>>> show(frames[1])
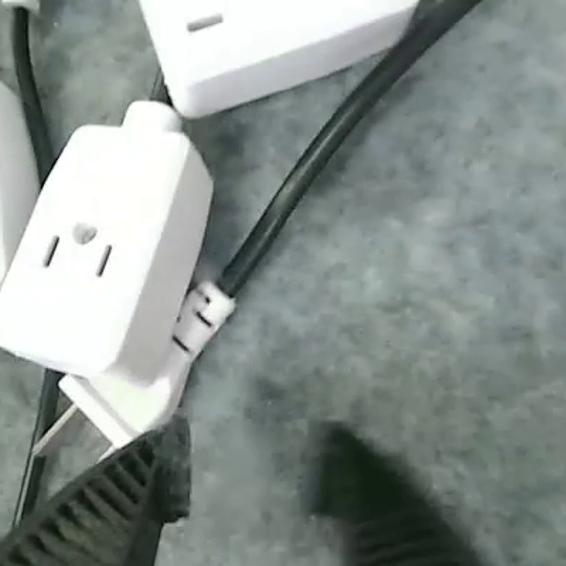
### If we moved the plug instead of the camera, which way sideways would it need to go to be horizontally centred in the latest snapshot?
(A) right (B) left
A

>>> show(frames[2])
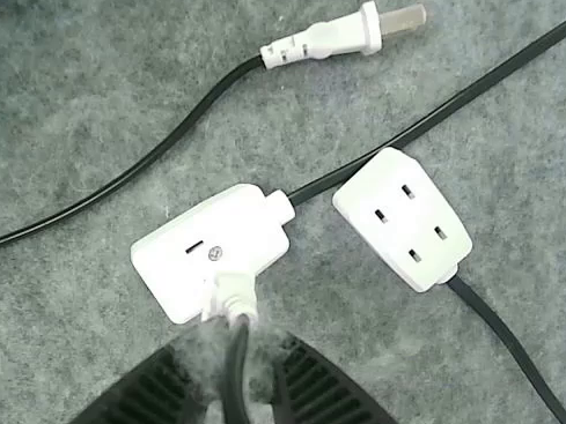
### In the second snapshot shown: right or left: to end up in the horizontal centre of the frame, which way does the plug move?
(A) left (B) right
A

